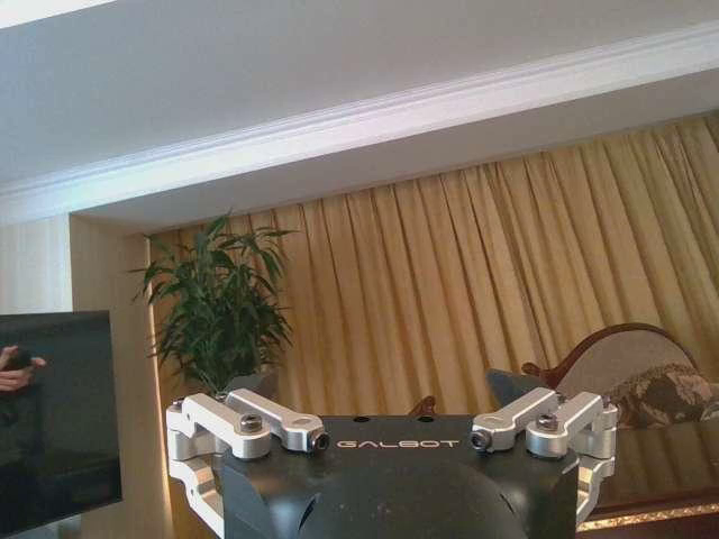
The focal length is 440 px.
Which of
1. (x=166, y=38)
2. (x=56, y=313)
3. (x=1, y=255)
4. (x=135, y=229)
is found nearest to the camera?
(x=166, y=38)

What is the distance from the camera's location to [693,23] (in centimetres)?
228.5

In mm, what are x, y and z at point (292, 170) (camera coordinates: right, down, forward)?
(-404, -613, 2594)

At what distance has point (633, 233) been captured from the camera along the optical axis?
2.992 m

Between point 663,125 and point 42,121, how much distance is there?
384.1cm

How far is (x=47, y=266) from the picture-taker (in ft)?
8.189

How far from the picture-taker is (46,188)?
2.568 m

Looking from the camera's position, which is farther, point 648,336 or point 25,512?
point 648,336

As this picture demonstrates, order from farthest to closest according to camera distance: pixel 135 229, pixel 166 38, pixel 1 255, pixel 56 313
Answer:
pixel 135 229, pixel 1 255, pixel 56 313, pixel 166 38

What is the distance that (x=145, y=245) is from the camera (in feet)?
10.557

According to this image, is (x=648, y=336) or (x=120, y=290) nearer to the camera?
(x=648, y=336)

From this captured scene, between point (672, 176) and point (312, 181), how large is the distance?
2480mm

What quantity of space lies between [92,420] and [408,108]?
90.42 inches

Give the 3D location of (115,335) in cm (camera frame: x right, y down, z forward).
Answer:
(-152.2, 37.6, 271.2)

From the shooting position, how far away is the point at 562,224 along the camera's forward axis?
3.051 m

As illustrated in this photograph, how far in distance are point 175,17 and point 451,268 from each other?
2128 millimetres

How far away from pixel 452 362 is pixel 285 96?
1.911 meters

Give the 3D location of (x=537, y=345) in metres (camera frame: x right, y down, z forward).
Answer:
(1.154, 0.465, 2.887)

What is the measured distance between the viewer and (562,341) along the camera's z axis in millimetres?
2905

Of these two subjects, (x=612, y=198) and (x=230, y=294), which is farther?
(x=612, y=198)

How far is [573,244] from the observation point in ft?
9.861

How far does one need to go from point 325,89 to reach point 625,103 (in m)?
1.710

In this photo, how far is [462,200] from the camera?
3131 millimetres
